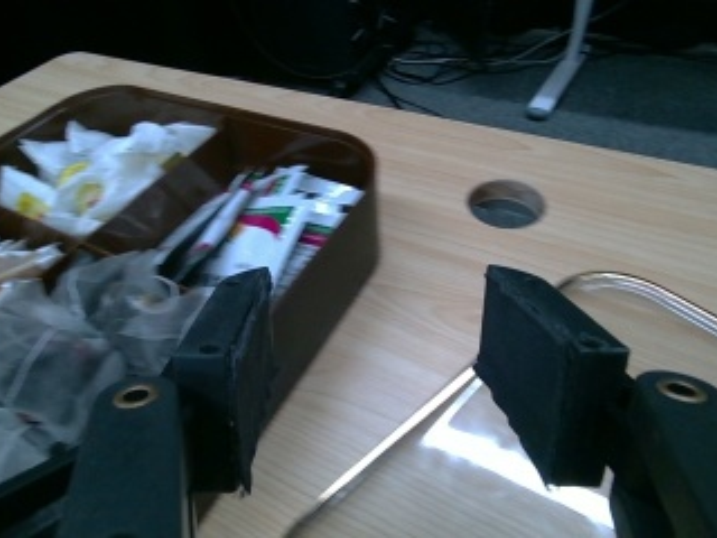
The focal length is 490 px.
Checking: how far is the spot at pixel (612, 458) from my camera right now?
Roughly 2.9 inches from the viewpoint.
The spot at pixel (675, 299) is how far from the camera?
Its depth is about 10.3 inches.
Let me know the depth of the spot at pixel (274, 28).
Somewhere near 59.2 inches.
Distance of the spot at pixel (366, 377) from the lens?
9.6 inches from the camera.
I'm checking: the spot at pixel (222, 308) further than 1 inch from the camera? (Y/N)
Y
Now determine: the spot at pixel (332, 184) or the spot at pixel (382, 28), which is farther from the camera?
The spot at pixel (382, 28) is further away.
